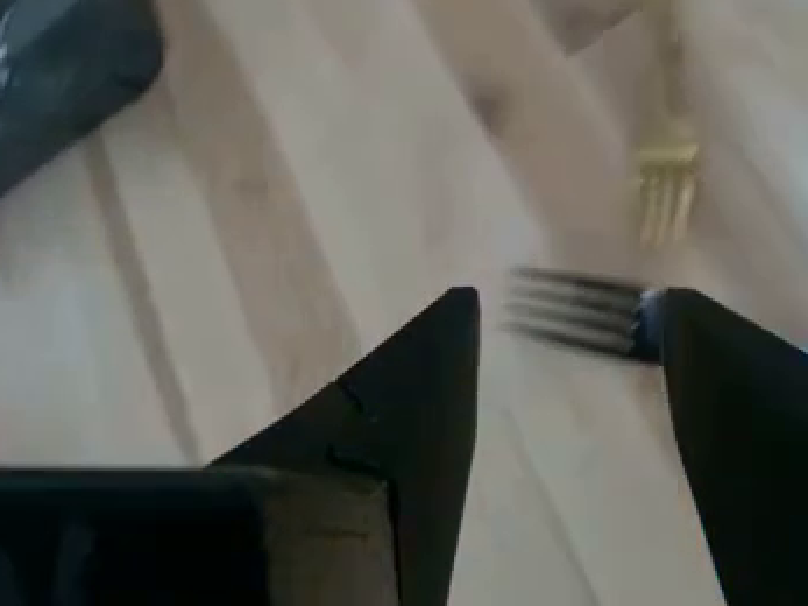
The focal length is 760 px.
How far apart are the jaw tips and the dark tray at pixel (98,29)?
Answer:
about 333 mm
